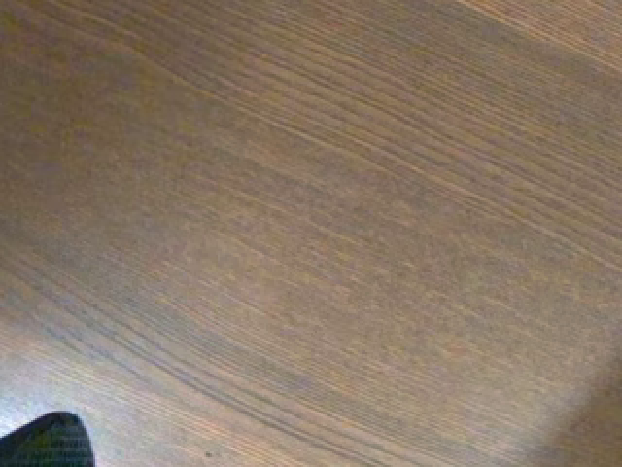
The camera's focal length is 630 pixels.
Q: What's the camera's distance to the spot at <123, 353>?
A: It's roughly 38.7 centimeters from the lens.
Q: What's the depth of the spot at <325, 135> in this frame?
A: 36.5 centimeters.
Q: Is the spot at <30, 12> in excess of 20 centimeters from the lens?
A: yes
